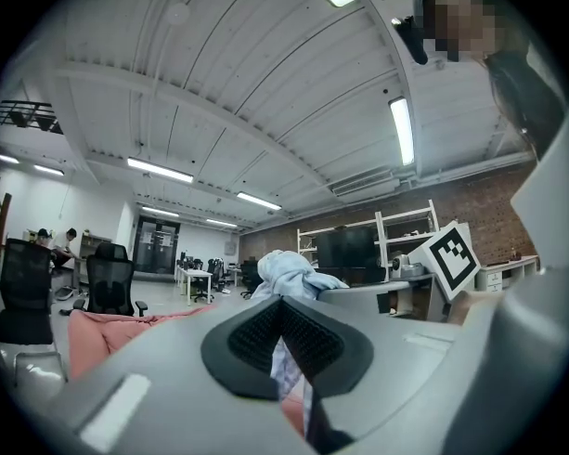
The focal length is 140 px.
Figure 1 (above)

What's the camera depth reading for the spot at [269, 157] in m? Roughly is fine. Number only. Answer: 2.4
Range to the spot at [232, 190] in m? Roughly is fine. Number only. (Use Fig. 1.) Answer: 3.6
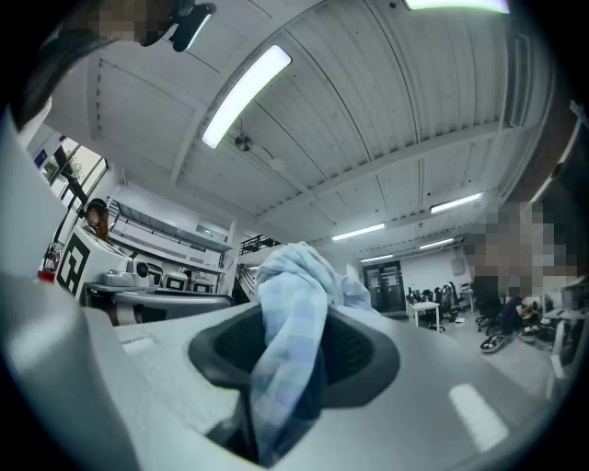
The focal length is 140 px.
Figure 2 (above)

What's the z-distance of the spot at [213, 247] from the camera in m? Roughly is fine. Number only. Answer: 2.3
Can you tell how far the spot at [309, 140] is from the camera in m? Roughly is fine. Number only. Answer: 1.6
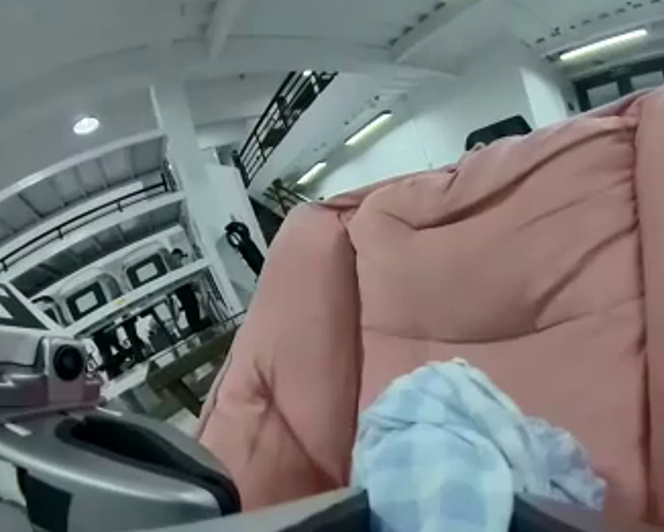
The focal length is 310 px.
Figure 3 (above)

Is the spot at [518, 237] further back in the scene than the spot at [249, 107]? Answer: no
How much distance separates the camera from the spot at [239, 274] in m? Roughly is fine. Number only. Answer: 2.4
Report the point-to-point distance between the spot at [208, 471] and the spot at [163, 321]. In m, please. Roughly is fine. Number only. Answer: 3.4
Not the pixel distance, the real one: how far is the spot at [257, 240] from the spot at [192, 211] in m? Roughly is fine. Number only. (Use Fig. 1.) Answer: 2.6
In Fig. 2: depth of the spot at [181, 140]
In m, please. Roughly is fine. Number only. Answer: 1.4
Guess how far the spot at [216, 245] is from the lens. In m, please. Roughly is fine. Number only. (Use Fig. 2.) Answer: 2.1
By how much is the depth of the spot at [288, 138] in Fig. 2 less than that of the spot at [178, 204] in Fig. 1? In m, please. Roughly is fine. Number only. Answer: 2.5
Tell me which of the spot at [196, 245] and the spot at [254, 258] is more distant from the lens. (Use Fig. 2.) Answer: spot at [254, 258]
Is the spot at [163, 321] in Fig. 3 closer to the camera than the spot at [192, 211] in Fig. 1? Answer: yes
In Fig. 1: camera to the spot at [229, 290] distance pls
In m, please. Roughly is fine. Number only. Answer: 4.4
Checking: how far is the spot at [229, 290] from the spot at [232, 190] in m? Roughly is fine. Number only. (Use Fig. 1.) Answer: 3.3
